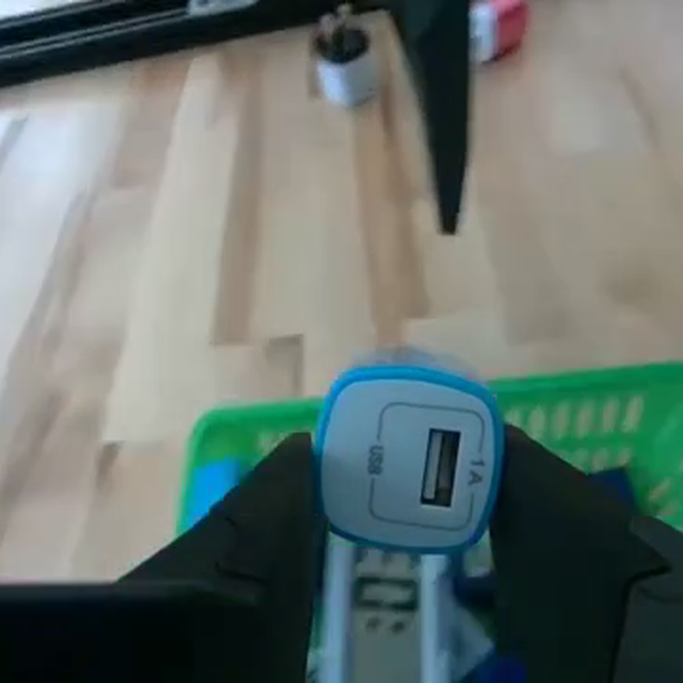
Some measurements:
Suppose the image is cut in two down the middle and only the right piece is saved. Is the part of the green basket at (642, 418) in the saved piece? Answer: yes
Of left or right, which half of the picture lacks the part of the green basket at (642, 418)? Answer: left
